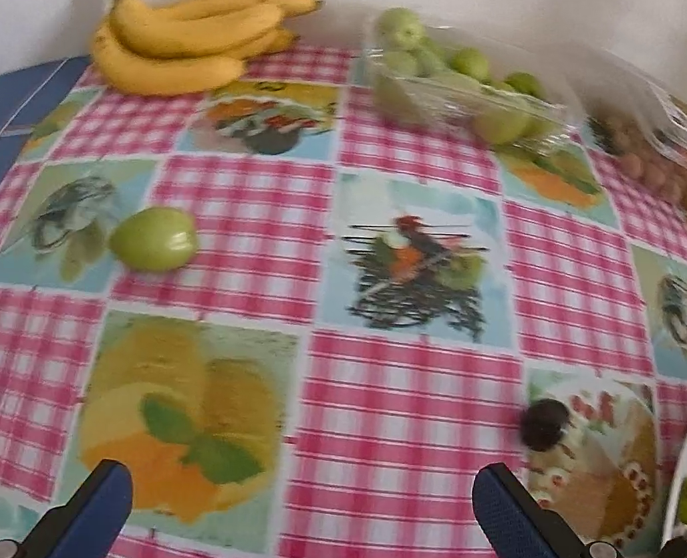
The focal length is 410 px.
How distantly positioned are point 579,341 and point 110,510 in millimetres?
263

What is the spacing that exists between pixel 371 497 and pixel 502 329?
4.87 inches

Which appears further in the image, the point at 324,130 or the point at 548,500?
the point at 324,130

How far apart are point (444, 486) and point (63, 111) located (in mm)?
447

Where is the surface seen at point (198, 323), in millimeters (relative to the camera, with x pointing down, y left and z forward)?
(23, 79, 213)

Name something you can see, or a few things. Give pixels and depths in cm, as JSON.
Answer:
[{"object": "green fruit", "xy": [154, 239], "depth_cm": 20.4}, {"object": "worktop", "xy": [399, 407], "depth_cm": 20.0}, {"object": "dark plum", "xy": [544, 424], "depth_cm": 18.1}]

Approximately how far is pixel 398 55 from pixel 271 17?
11.2cm

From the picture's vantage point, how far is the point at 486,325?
0.757 feet

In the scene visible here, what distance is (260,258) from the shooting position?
9.40 inches

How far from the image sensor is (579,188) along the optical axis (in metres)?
0.309

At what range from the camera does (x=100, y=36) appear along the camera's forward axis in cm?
29.9

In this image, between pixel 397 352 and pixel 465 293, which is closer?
pixel 397 352

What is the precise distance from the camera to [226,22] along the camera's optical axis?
11.50 inches

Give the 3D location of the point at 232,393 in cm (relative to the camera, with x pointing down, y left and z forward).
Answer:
(5.7, 5.5, 19.4)

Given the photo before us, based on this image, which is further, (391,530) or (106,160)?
(106,160)

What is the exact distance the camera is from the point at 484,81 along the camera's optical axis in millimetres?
338

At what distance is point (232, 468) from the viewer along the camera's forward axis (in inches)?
6.87

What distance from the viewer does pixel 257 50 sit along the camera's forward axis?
33.6 centimetres
